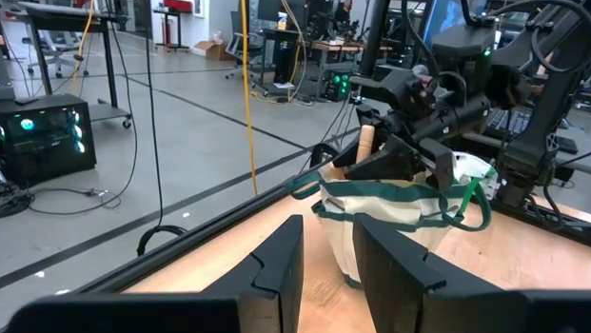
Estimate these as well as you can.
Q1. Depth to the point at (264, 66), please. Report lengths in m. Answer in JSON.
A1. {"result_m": 4.61}

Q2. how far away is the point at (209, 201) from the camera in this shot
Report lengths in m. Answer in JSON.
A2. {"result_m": 2.00}

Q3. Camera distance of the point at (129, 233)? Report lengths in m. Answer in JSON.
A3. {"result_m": 1.64}

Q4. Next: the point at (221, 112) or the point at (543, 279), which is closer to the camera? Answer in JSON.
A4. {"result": "point at (543, 279)"}

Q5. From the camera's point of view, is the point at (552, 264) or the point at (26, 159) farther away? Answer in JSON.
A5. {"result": "point at (26, 159)"}

